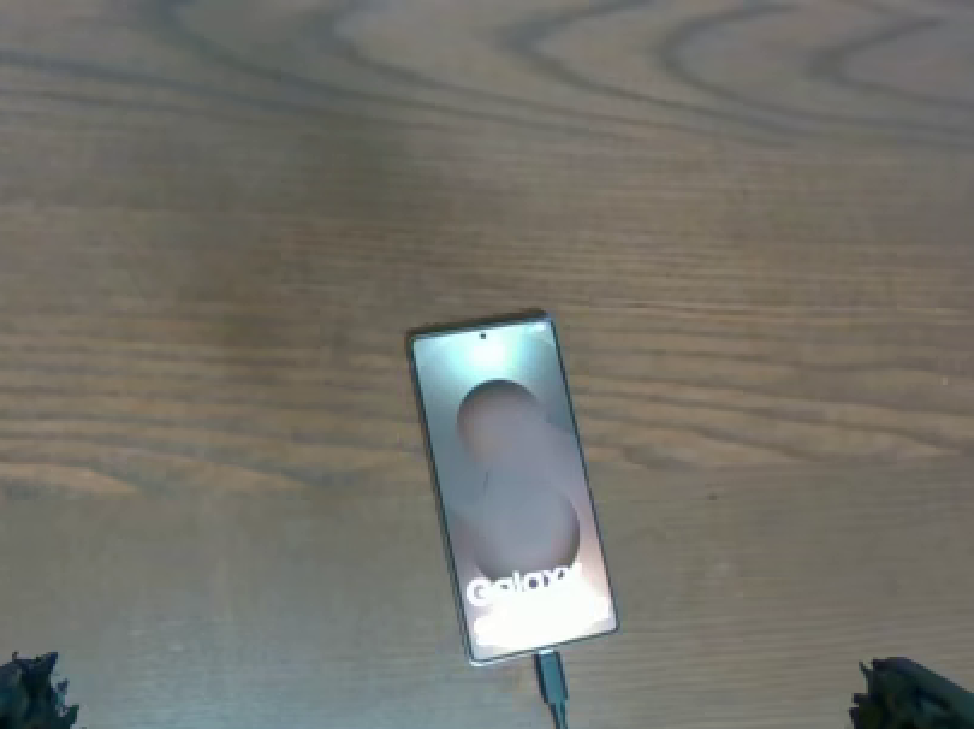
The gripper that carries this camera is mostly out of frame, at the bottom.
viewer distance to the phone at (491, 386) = 0.390 metres
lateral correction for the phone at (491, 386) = right
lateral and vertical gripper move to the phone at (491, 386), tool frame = right 0.025 metres; down 0.078 metres
